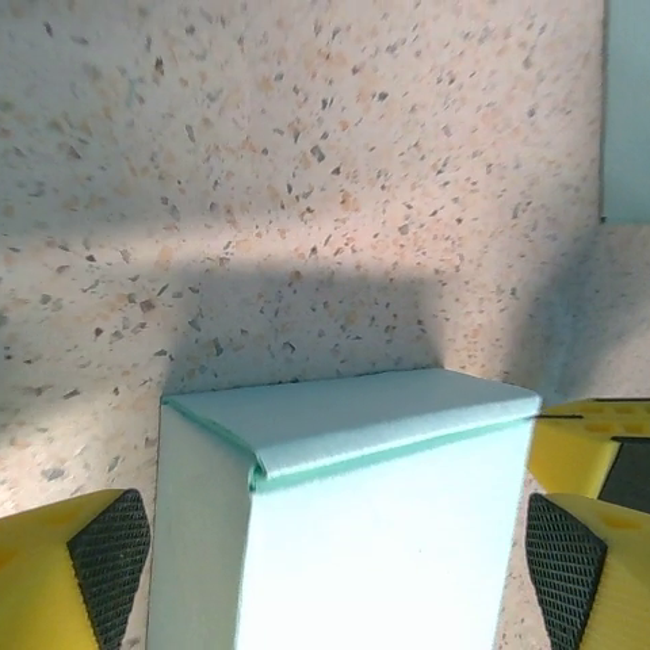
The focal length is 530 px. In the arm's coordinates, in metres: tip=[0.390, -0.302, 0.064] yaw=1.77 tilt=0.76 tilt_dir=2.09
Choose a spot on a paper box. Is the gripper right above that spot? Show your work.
Paper box: pixel (336, 513)
Going straight down, the gripper lands at: (298, 492)
Error right in the picture ≈ 0.009 m
Error up in the picture ≈ -0.009 m
Picture right, in the arm's axes = (cos(yaw), sin(yaw)) = (cos(1.77), sin(1.77)) = (-0.198, 0.980)
Picture up, in the arm's axes = (-sin(yaw), cos(yaw)) = (-0.980, -0.198)
Move = error right * picture right + error up * picture up = 0.009 * (-0.198, 0.980) + (-0.009) * (-0.980, -0.198) = (0.007, 0.011) m
Goal = tip + move = (0.390, -0.302) + (0.007, 0.011) = (0.397, -0.291) m
Distance to move = sqrt(0.007^2 + 0.011^2) = 0.013 m
Lined up (within 0.02 m)? 0.013 < 0.02, so yes
